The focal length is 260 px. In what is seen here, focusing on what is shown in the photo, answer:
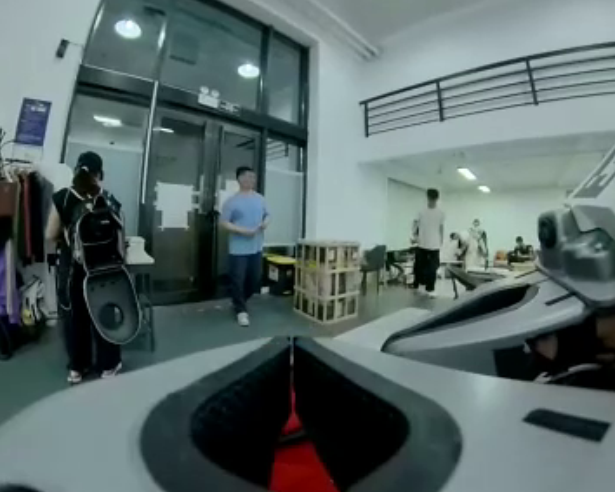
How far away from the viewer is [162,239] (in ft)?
9.314

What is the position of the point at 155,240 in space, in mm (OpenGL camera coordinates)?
(-1767, 28, -2786)

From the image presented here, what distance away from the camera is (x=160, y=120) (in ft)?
8.554

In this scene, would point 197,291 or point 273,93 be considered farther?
point 273,93

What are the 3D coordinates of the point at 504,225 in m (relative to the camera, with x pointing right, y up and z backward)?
(5.507, 0.446, -6.459)

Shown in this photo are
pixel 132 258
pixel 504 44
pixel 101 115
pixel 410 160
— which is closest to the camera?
pixel 132 258

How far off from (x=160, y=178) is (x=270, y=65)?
2.639m

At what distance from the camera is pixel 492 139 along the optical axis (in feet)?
10.990

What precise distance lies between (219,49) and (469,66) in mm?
4006

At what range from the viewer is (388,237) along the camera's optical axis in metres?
5.982

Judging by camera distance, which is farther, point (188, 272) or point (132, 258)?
point (188, 272)

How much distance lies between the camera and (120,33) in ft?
6.712

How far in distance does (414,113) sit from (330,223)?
8.201 feet

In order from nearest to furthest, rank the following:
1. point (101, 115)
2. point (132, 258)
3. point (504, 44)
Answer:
point (132, 258), point (101, 115), point (504, 44)

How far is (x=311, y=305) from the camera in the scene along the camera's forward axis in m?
3.014

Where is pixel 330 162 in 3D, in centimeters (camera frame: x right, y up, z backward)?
(41.5, 142.8, -435.4)

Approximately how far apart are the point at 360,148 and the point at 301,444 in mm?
5235

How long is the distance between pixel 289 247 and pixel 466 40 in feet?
15.497

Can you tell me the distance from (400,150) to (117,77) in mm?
4436

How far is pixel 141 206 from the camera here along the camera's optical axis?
8.484 ft

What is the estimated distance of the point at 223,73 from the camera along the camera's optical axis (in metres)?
3.112

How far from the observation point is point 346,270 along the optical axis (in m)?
2.983
